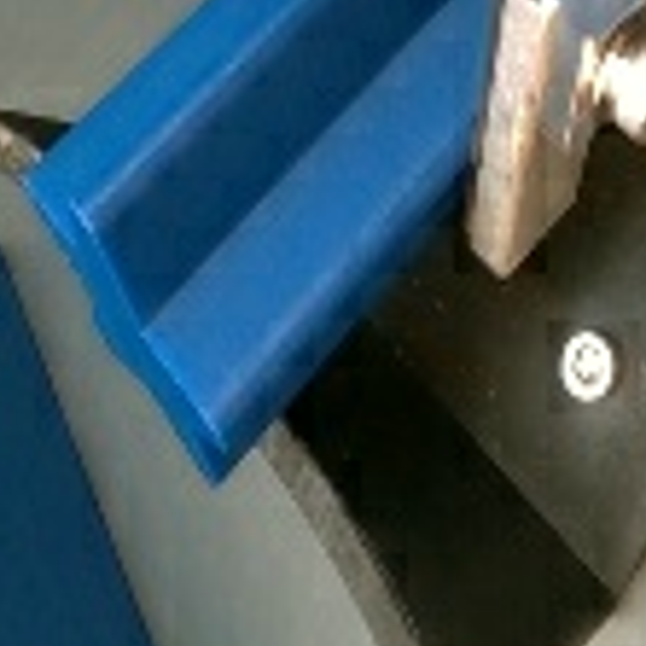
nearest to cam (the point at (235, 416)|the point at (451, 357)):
the point at (235, 416)
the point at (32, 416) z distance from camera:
26 cm
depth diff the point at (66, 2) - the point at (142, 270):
13 cm
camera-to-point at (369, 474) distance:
15 cm
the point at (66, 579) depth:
24 cm
